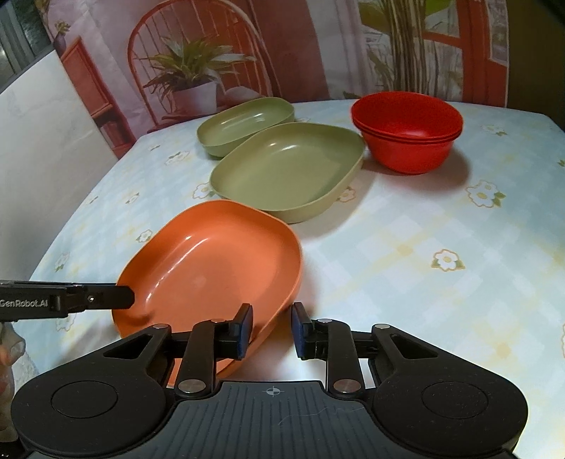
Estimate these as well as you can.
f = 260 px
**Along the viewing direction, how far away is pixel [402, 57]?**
I'd estimate 35.6 centimetres.

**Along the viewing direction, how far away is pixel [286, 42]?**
I'd estimate 41.8 centimetres.

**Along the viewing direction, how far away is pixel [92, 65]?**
I'd estimate 54.7 centimetres.

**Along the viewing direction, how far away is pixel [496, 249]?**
I'd estimate 15.5 centimetres.

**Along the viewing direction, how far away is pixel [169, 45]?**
I'd estimate 47.2 centimetres.

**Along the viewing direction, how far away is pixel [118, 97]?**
I'd estimate 64.4 centimetres.

